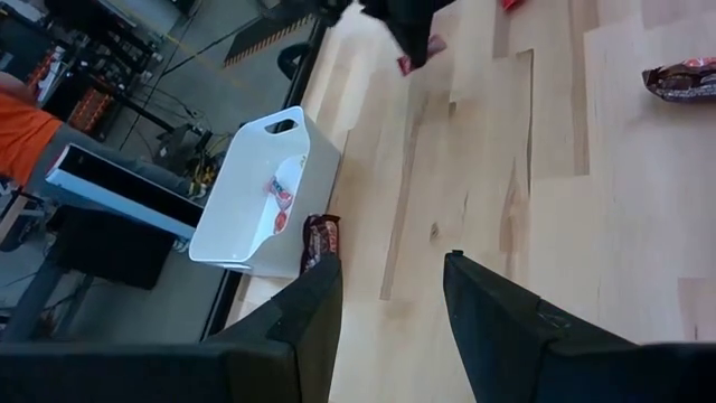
how far from the brown crinkled candy wrapper at (682,83) are the gripper tips right now
(in inches) Roughly is fine.

11 inches

